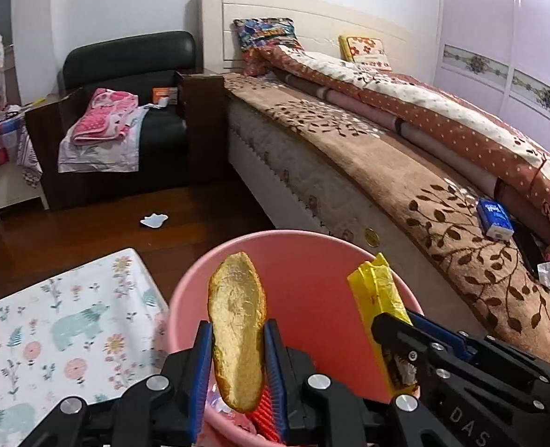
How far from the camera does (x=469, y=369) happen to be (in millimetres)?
90

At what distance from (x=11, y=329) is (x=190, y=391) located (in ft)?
0.894

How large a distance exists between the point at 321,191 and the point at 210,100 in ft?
2.500

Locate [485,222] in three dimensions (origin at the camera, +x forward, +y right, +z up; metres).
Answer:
(0.389, 0.356, 0.015)

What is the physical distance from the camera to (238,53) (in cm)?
157.6

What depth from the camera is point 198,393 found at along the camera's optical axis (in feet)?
0.235

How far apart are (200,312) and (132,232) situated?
3.150ft

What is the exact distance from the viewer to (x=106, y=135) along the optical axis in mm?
988

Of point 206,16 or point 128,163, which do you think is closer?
point 128,163

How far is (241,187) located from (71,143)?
0.823m

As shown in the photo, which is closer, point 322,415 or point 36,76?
point 322,415

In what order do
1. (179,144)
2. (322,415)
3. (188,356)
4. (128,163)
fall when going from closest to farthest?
(322,415)
(188,356)
(128,163)
(179,144)

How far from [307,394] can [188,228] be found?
3.614 feet

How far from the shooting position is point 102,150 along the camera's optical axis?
102.1 cm

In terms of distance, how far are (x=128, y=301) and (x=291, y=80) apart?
125.1cm

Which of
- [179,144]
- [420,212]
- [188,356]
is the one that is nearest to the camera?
[188,356]

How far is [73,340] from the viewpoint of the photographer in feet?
0.653

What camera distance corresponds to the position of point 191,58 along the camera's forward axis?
1466mm

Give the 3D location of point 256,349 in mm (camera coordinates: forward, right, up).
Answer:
(109, -7, -51)

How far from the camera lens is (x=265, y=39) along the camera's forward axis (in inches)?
57.75

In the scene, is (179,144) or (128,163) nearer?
(128,163)

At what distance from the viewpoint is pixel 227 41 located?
59.36 inches

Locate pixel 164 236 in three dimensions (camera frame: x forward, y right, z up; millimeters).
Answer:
(1059, -428, -46)
